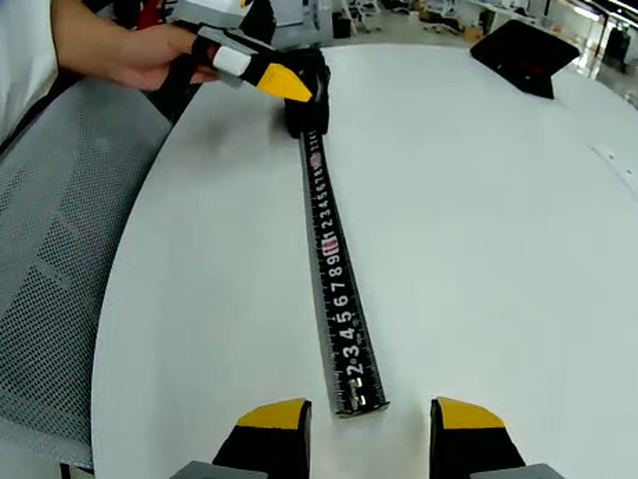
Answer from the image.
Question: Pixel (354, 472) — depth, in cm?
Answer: Around 11.3 cm.

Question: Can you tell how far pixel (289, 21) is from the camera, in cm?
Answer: The camera is 99.2 cm from pixel (289, 21).

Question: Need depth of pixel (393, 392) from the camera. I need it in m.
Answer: Somewhere near 0.137 m.

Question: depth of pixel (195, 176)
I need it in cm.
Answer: Pixel (195, 176) sits about 27.6 cm away.

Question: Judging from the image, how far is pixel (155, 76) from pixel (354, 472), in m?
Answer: I get 0.374 m.

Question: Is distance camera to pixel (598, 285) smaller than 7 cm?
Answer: No.

